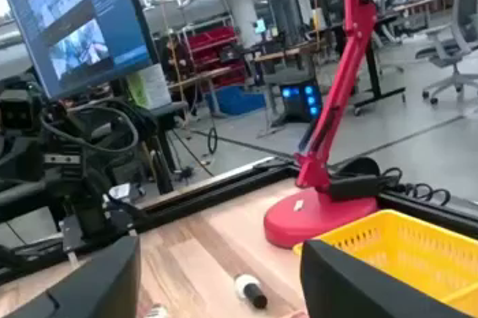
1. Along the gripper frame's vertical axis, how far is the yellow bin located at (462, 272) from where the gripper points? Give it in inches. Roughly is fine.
6 in down
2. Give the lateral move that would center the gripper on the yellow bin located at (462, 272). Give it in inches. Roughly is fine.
9 in to the right
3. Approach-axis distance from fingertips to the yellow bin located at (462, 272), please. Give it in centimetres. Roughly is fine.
~23 cm
